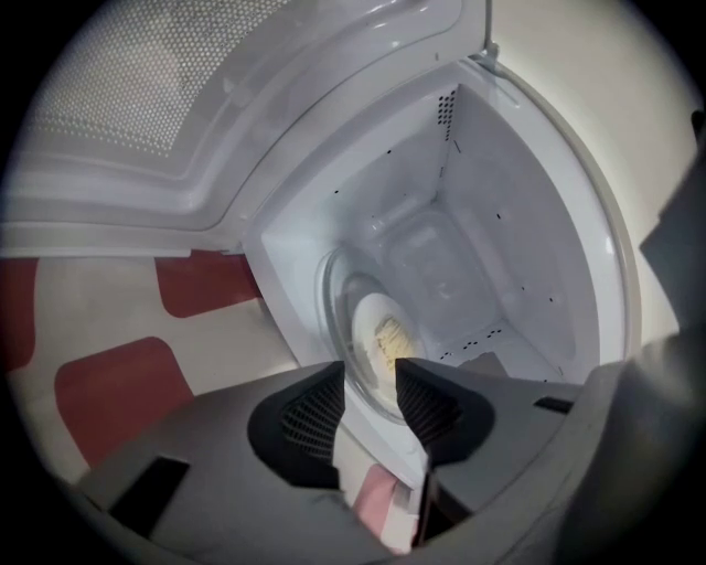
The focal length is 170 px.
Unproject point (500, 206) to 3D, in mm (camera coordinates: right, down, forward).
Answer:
(146, -75, 133)

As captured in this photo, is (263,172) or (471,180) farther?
(471,180)

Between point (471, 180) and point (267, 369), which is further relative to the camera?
point (471, 180)

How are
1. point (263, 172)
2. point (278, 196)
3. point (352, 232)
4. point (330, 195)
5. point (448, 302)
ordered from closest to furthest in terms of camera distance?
point (263, 172)
point (278, 196)
point (330, 195)
point (352, 232)
point (448, 302)

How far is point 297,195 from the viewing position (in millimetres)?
101

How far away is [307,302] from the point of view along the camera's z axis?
0.128 m

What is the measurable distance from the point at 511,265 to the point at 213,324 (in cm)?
32.7

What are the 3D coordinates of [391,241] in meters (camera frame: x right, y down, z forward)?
(0.064, -0.077, 0.324)

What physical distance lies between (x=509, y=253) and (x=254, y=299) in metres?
0.295

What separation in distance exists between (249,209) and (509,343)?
0.362m

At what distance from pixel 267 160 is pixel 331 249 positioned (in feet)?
0.429

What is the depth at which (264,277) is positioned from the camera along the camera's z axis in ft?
0.395

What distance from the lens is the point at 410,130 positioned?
8.5cm

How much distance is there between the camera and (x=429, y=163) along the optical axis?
0.500ft

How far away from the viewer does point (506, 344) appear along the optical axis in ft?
0.667

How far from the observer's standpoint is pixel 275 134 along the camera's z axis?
0.059 meters

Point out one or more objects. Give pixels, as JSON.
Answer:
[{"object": "glass turntable", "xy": [329, 288]}]

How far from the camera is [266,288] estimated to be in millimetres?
122
